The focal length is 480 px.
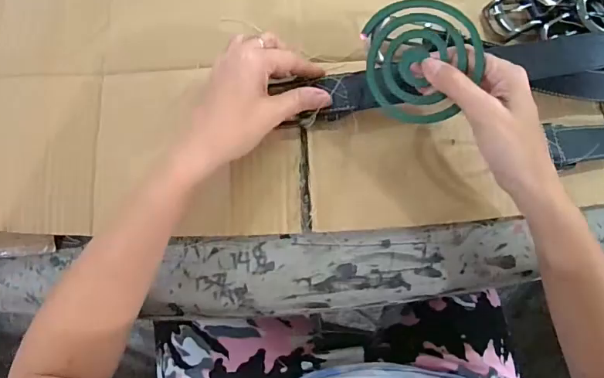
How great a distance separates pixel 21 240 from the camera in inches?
14.90

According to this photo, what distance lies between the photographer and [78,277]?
0.292 m

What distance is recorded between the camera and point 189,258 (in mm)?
381

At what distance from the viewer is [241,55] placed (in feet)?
1.078

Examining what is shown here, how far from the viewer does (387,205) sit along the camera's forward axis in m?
0.381

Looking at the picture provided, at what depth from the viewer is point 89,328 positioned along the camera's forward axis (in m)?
0.290

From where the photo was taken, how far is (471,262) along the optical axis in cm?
37.3

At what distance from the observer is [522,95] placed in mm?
298

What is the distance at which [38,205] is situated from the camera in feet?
1.217
